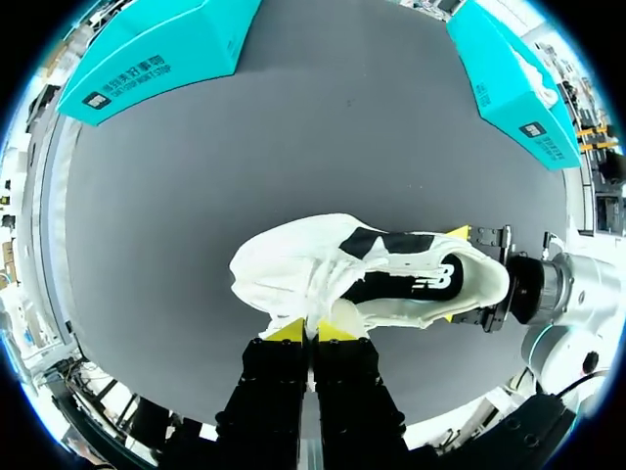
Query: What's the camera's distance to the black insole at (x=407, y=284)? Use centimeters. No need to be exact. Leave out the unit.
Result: 21
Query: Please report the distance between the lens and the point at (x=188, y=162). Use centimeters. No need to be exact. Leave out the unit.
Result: 22
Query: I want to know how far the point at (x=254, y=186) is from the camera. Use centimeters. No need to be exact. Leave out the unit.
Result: 23
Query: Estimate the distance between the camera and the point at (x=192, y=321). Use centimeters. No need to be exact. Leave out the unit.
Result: 25
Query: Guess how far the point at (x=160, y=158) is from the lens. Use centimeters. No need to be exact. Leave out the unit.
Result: 22
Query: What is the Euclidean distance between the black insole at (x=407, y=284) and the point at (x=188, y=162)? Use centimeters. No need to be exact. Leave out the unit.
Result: 31
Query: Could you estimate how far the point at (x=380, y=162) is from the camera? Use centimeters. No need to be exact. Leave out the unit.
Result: 23
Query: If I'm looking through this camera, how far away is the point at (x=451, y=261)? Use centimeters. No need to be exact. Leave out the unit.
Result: 21
